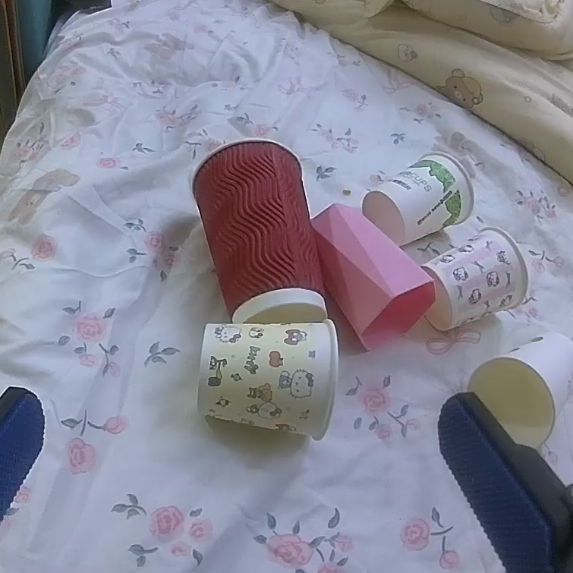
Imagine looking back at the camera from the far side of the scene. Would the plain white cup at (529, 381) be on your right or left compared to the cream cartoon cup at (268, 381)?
Left
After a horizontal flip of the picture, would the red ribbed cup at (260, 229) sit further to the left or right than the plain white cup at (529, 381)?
Right
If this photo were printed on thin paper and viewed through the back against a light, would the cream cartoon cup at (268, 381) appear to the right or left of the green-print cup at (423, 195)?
Right
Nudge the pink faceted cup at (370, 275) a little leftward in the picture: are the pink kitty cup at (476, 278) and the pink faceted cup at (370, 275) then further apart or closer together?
Further apart
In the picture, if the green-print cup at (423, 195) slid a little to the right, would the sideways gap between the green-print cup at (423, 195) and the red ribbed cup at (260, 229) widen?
Yes
